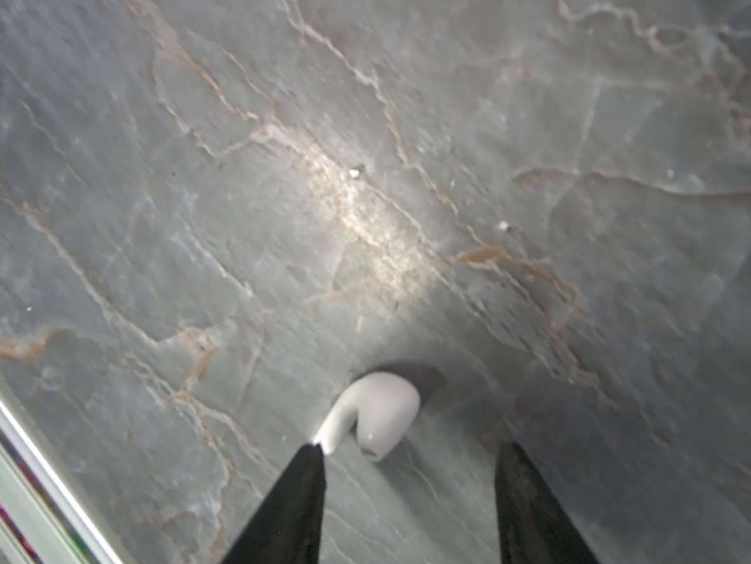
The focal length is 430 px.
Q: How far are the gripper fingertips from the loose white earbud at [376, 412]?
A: ~0.014 metres.
